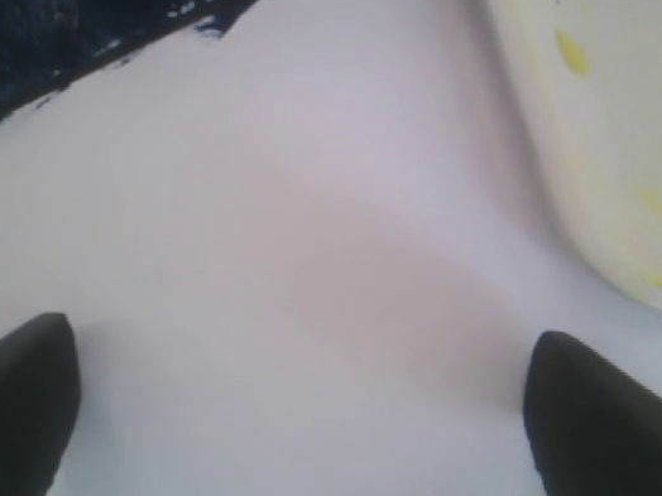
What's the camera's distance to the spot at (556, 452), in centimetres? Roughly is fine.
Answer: 11 centimetres
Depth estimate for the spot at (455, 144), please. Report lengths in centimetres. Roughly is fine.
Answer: 14 centimetres
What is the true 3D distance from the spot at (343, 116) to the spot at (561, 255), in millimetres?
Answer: 56 millimetres
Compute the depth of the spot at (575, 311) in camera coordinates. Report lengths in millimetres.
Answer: 137 millimetres
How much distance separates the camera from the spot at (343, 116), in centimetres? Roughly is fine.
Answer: 13 centimetres
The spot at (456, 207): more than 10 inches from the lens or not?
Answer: no
